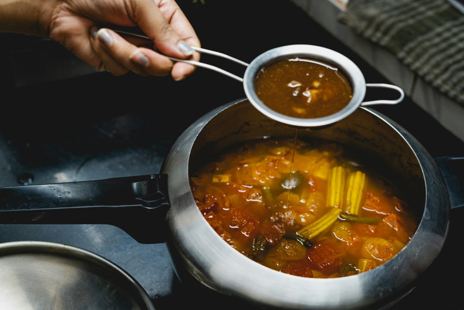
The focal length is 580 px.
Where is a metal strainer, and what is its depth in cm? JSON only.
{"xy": [300, 54], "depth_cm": 37.3}
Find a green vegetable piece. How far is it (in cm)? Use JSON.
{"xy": [360, 219], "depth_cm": 39.6}
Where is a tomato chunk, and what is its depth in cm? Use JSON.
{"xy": [241, 223], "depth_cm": 39.0}
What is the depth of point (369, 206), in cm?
40.3
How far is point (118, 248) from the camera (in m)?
0.408
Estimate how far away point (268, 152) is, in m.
0.437
